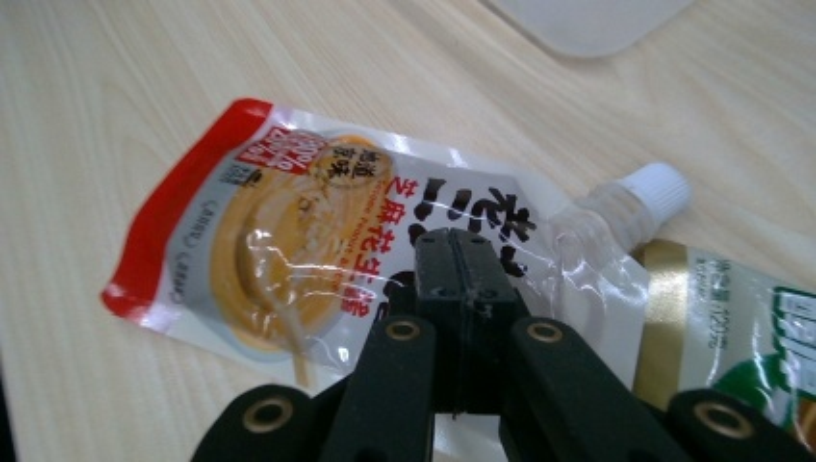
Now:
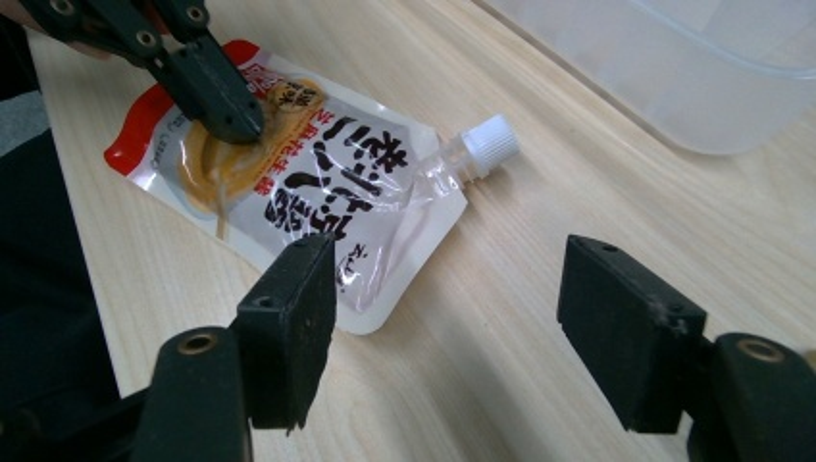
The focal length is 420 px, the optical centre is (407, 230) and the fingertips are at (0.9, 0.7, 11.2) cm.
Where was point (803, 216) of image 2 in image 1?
[671, 115]
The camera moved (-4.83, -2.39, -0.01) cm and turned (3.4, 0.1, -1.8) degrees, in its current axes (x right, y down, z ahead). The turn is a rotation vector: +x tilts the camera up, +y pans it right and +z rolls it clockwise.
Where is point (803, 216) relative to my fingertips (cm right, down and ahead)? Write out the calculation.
Same point in image 1: (671, 115)
Lens distortion: small
With the camera's turn undone = (671, 115) rotated by (-3.4, -0.1, 1.8) degrees = (669, 150)
Parallax in x = 669 − 803 = -134 px
Pixels from centre = 669 − 407 = 262 px
Depth = (focal length × move right − pixels from centre × move ahead) ÷ parallax = (420 × (-4.83) − 262 × (-0.01)) ÷ (-134) = (-2028.6 − (-2.62)) ÷ (-134) = -2025.98 ÷ (-134) = 15.1 cm
Right of the camera ≈ 14.4 cm
Down from the camera ≈ -0.5 cm
Offset = (right, down, depth) − fingertips = (14.4, -0.5, 15.1) − (0.9, 0.7, 11.2) = (13.5, -1.2, 3.9) cm
Between the fingers? no
